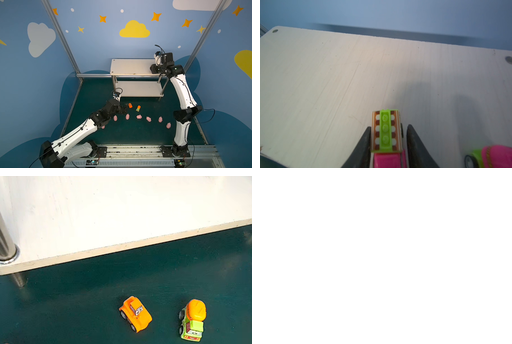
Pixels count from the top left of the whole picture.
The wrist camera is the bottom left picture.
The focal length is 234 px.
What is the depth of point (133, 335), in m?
0.332
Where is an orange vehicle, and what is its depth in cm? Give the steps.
Pixel: (135, 314)
Endpoints: (125, 300), (146, 327)
Span in the image = sqrt((146 - 125)^2 + (327 - 300)^2) = 34 px
True span ≈ 4.6 cm
Depth = focal length * true span / span in the image = 234 * 4.6 / 34 = 31.7 cm
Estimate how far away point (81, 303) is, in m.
0.340
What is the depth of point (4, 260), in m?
0.277
